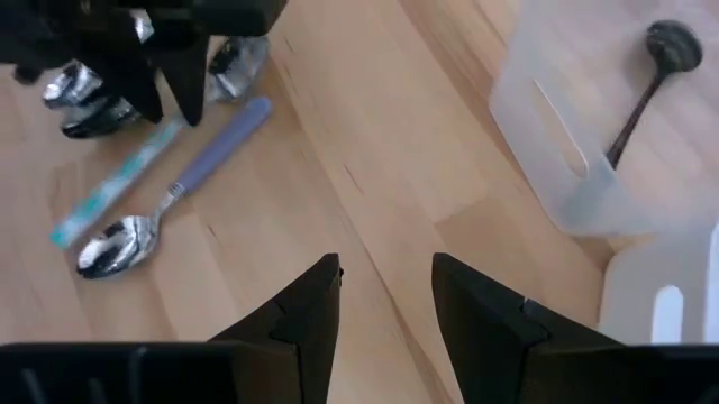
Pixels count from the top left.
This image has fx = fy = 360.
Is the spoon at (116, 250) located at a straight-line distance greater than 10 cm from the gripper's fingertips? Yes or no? yes
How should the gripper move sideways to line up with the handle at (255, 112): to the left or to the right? left
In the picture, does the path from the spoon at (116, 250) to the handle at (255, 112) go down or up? up
